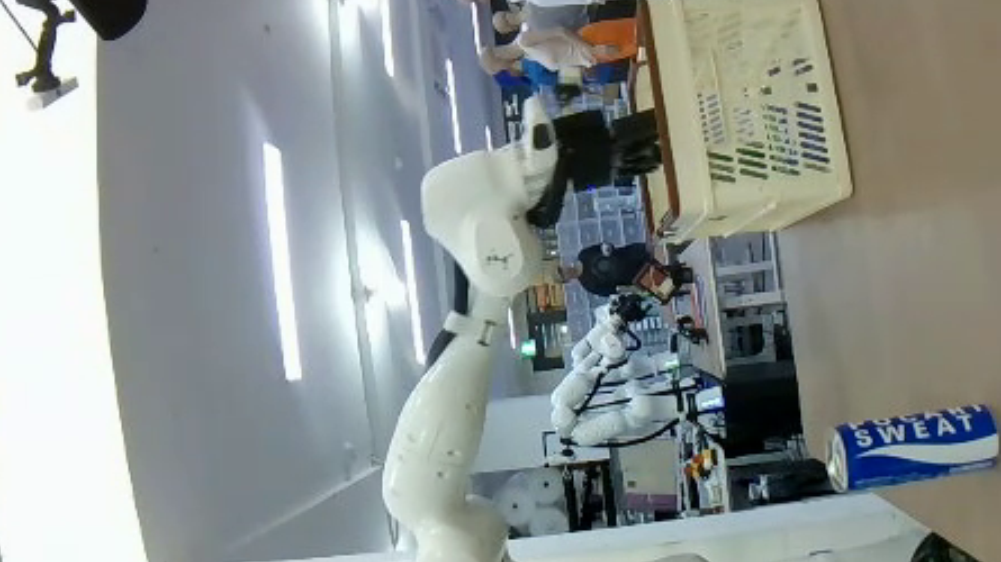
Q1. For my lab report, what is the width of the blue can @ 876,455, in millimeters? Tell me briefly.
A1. Measured across, the blue can @ 876,455 comes to 46 millimeters.

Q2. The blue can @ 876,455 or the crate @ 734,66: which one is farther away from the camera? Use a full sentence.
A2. Given the blue can @ 876,455 and the crate @ 734,66, the farther one from the lens is the crate.

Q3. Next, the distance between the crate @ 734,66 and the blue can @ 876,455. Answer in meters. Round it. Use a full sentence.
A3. The crate @ 734,66 and the blue can @ 876,455 sit about 0.46 meters from each other.

